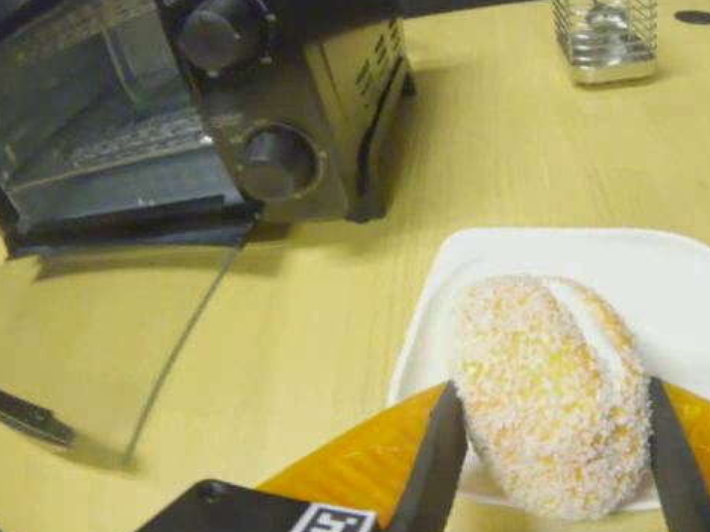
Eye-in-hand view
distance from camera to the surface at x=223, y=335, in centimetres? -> Looks like 26.8 cm.
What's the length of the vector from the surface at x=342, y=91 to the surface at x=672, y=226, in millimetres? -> Around 194 mm, point to point.
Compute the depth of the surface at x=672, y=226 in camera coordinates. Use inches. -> 8.4 in.
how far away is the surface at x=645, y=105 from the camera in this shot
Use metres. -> It's about 0.293 m away.
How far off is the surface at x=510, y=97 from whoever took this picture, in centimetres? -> 35.3 cm or so.
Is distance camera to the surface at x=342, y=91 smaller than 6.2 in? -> no
